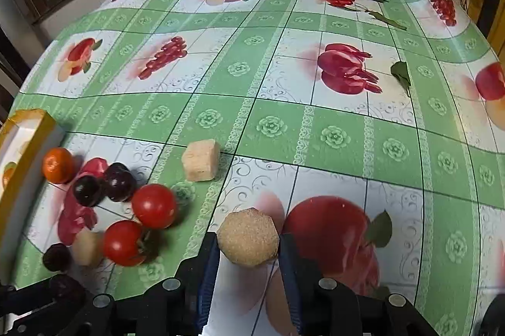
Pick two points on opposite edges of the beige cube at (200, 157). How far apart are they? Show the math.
Real size ≈ 2.6 cm
Edges: (200, 140), (200, 181)
Size in the image = 181 - 140 = 41 px
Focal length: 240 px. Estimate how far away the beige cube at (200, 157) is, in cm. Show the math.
Distance from the camera = focal length × real size / size in the image = 240 × 2.6 / 41 = 15.2 cm
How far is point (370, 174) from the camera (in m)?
0.150
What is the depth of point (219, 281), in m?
0.134
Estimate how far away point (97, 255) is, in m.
0.140
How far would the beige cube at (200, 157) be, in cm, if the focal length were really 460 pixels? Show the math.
Distance from the camera = focal length × real size / size in the image = 460 × 2.6 / 41 = 29.2 cm
